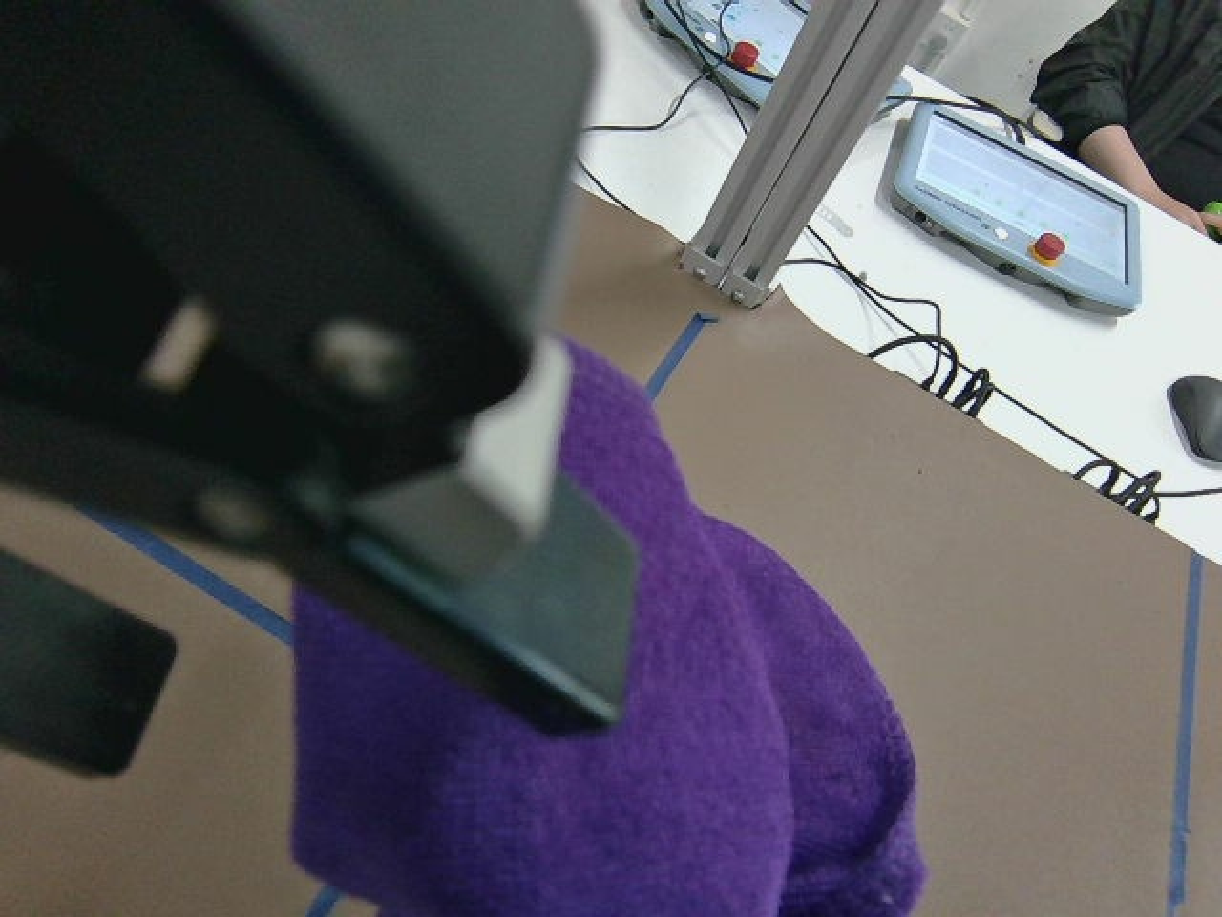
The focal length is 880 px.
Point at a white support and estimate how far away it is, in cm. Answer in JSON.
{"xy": [854, 42], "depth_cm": 49.2}
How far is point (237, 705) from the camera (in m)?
0.400
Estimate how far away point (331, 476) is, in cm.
7.3
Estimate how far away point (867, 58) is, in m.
0.495
